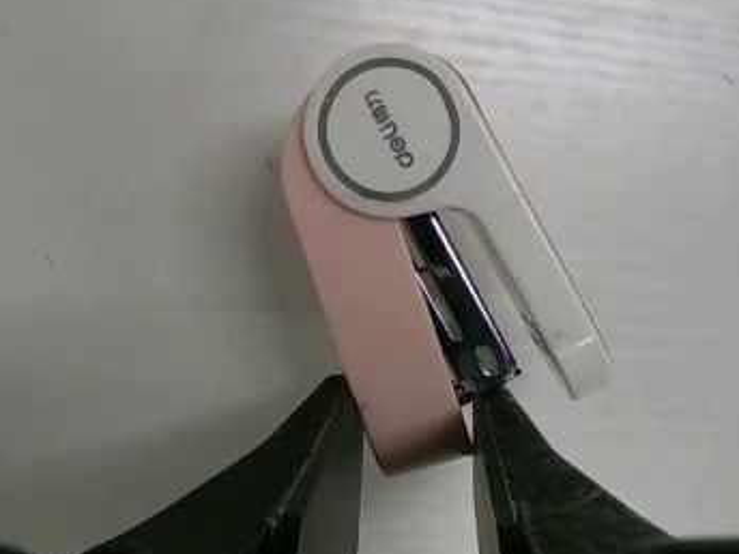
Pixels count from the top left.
So how far is the spot at pixel (67, 91) from the pink stapler seen at (402, 241)? Answer in millimeters.
71 mm
Tell me how far into the scene the spot at pixel (679, 546) sits, measured from the camera. Answer in millimeters.
33 mm
How far is the spot at pixel (218, 224) away from the spot at pixel (471, 140)? Answer in millimeters.
57 mm
So how far away from us is the spot at pixel (641, 78) in this picture? Answer in millimeters.
170 mm
Checking: how far is the pink stapler seen at (402, 241) from my camera right now? Answer in millimeters.
128 mm
